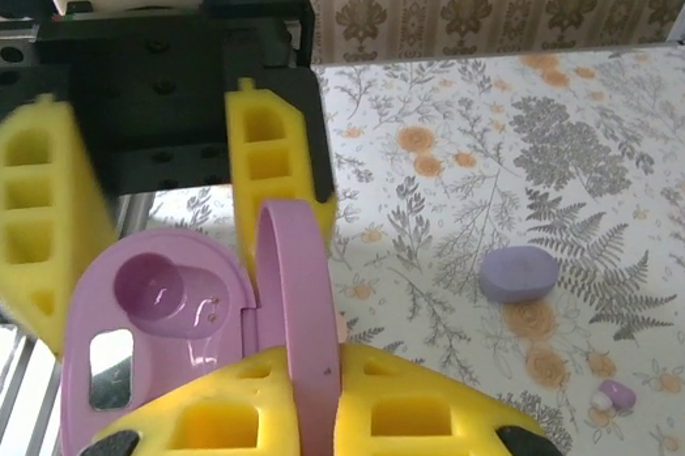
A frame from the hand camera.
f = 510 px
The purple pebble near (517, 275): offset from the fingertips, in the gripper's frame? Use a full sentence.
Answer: The TCP reaches the purple pebble near (517, 275) after a tool-frame translation of 161 mm to the right, 163 mm down and 253 mm forward.
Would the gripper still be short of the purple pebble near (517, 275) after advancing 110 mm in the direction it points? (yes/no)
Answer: Yes
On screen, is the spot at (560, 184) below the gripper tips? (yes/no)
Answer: No.
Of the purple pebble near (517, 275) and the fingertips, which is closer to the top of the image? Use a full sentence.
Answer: The purple pebble near (517, 275) is closer to the top edge than the fingertips.
